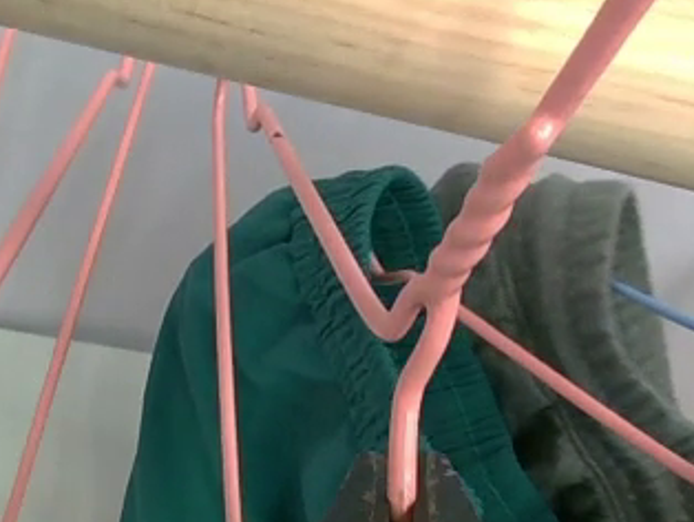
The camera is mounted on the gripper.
[request] Is point column 482, row 427 less than 50 centimeters from the camera?
[reply] Yes
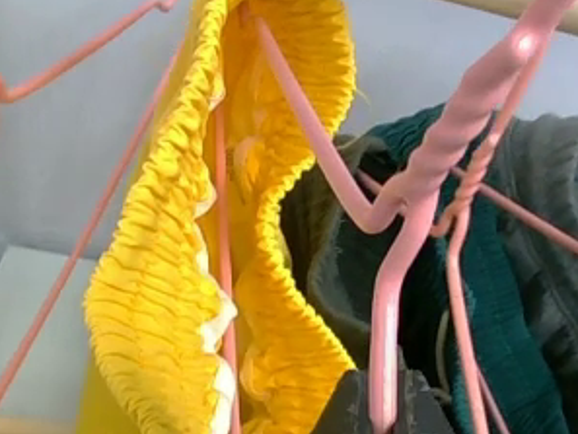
[request] Is point column 464, row 47 less than 100 centimeters from the camera?
[reply] Yes
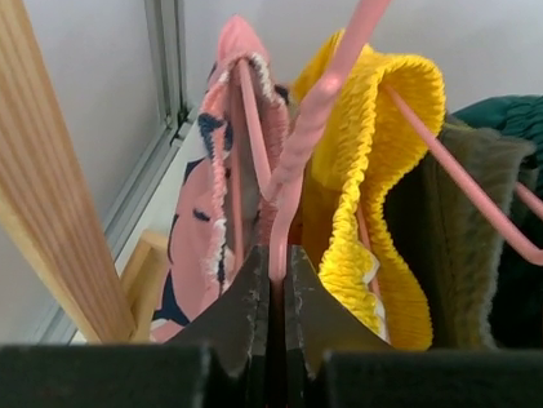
[request] Is point column 161, row 84 less than 40 centimeters from the camera?
[reply] No
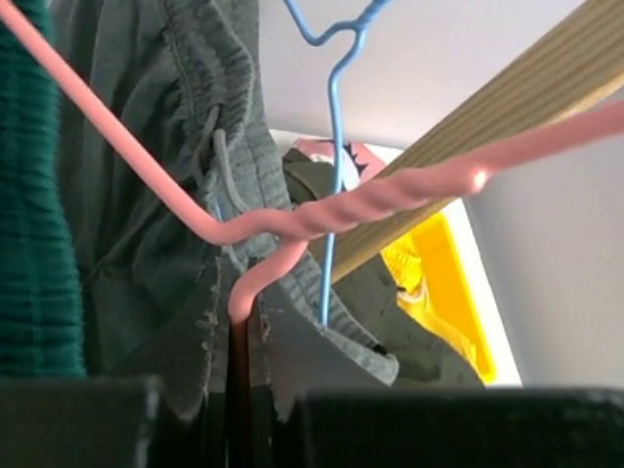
[request] Is point column 615, row 47 less than 10 centimeters from the camera?
[reply] No
